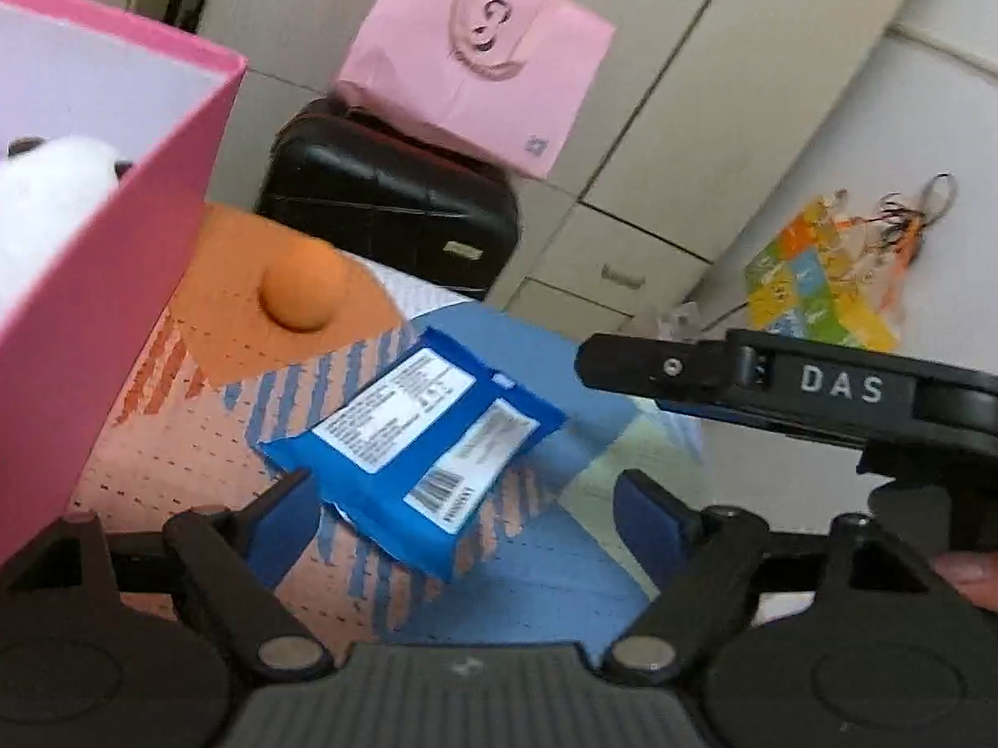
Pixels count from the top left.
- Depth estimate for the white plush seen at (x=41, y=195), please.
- 6.5 in
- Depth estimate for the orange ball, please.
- 10.6 in
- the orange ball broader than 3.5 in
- Nope
